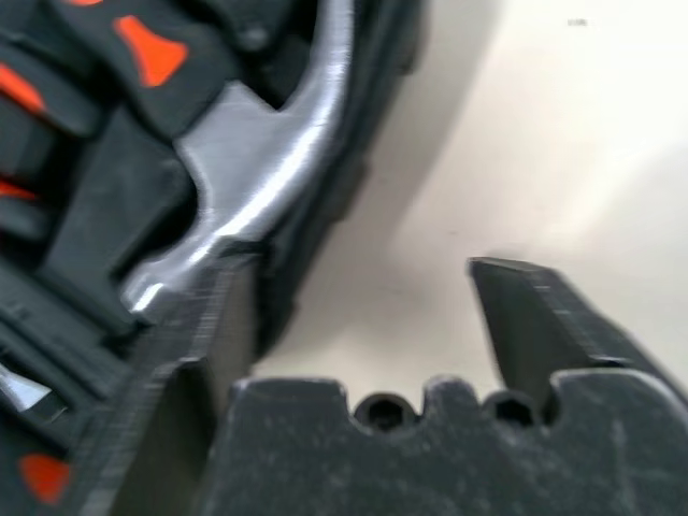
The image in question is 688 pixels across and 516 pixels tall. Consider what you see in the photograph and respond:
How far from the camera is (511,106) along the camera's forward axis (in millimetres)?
111

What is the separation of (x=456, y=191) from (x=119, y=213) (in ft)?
0.296

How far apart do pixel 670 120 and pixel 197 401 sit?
0.123m

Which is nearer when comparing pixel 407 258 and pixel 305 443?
pixel 305 443

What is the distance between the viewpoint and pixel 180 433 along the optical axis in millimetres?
63

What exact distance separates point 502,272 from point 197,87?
0.279ft

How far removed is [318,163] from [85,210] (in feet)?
0.223

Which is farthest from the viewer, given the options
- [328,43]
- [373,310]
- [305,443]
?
[373,310]

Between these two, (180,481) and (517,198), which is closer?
(180,481)

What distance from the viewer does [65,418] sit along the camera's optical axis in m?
0.119

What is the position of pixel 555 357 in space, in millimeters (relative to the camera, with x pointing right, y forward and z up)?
(36, 71, -17)

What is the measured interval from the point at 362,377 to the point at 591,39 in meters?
0.107

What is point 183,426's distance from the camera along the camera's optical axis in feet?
0.210

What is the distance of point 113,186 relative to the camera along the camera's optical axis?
0.372 feet

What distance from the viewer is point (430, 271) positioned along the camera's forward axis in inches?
4.49

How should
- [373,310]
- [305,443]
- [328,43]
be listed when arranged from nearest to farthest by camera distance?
[305,443] < [328,43] < [373,310]

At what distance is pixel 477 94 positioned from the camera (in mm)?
113

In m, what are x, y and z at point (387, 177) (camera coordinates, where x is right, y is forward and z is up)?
(0.013, 0.117, 0.021)

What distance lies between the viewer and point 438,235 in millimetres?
114

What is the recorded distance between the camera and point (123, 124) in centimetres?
11.2

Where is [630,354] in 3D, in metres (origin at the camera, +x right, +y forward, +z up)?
(0.044, 0.063, -0.015)

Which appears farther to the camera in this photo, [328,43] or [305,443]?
[328,43]
